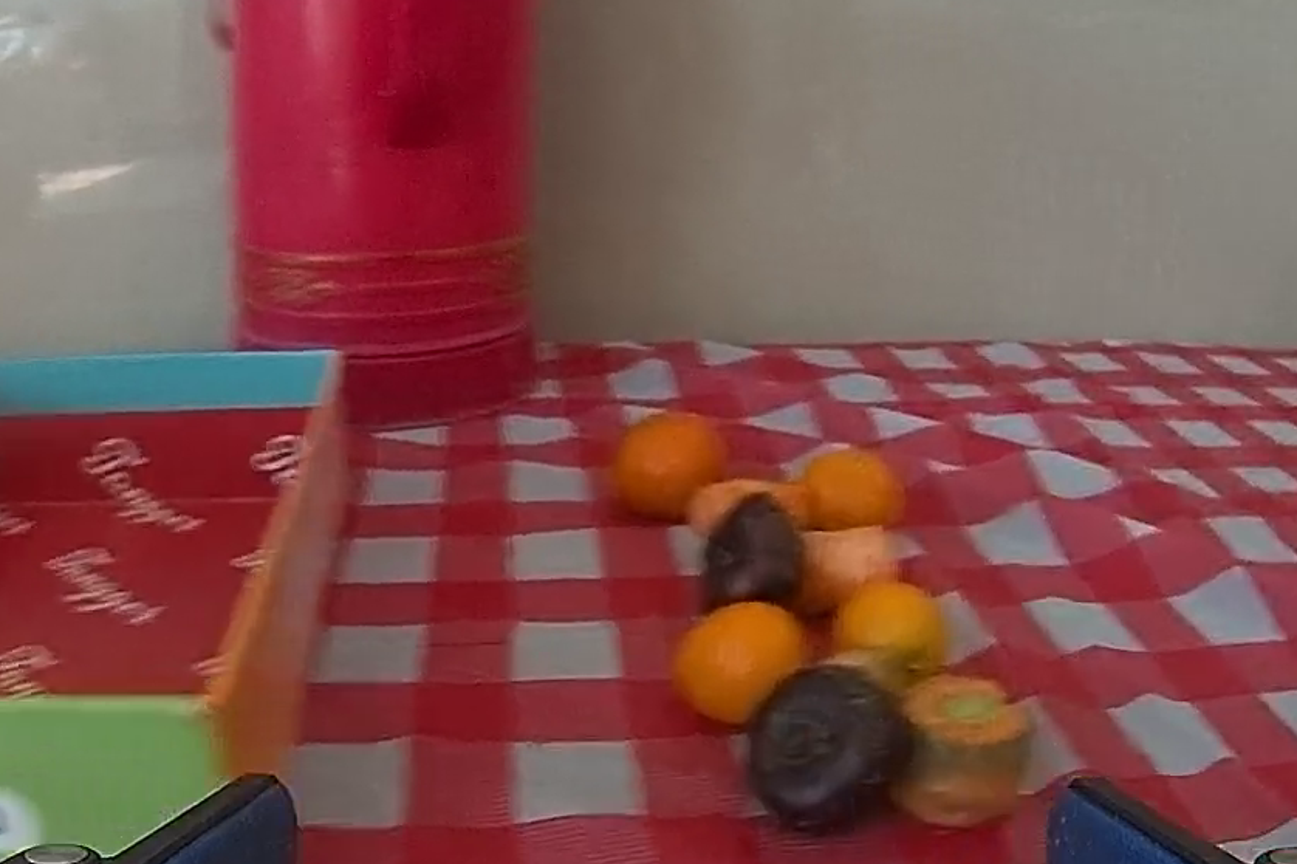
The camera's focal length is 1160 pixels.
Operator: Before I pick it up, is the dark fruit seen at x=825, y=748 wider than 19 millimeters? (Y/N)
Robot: Y.
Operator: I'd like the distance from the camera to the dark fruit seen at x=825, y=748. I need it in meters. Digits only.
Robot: 0.25
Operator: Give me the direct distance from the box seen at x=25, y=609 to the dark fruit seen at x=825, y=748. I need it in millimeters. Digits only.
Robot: 252
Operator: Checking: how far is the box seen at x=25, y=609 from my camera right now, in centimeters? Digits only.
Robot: 33
